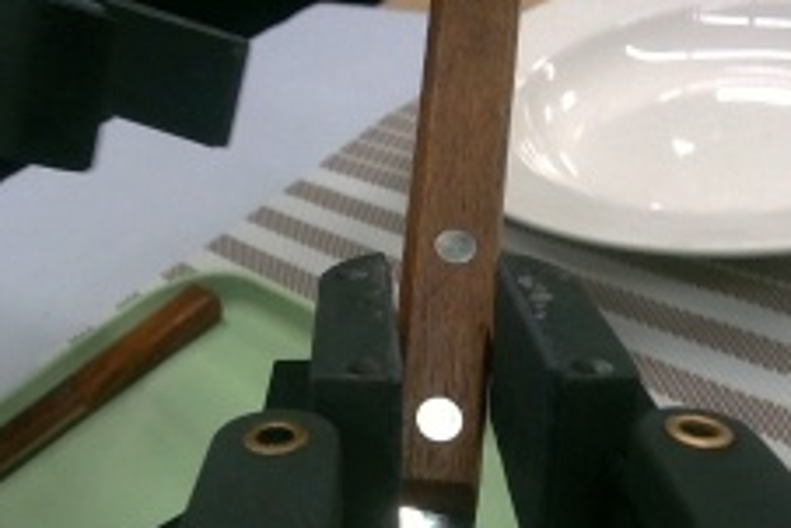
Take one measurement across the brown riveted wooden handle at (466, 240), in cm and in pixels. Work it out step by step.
Actual span ≈ 1.2 cm
Endpoints: (408, 235), (499, 243)
Apparent span = √((499 − 408)² + (243 − 235)²) = 91 px
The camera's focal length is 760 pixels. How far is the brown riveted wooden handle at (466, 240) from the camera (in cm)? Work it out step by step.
Distance = focal length × actual span / apparent span = 760 × 1.2 / 91 = 10.0 cm
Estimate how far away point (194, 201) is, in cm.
35.7
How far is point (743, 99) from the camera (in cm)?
29.6
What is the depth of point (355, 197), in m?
0.324
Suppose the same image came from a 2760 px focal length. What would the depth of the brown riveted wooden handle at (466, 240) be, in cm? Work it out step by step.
Distance = focal length × actual span / apparent span = 2760 × 1.2 / 91 = 36.4 cm
